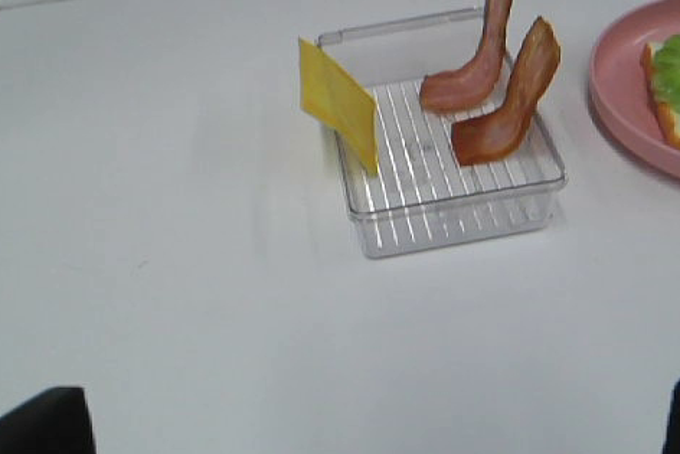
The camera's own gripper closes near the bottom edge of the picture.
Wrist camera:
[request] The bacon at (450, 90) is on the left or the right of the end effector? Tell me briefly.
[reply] The bacon at (450, 90)? right.
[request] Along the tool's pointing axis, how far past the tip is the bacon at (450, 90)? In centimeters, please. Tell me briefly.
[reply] Estimated 43.7 centimetres.
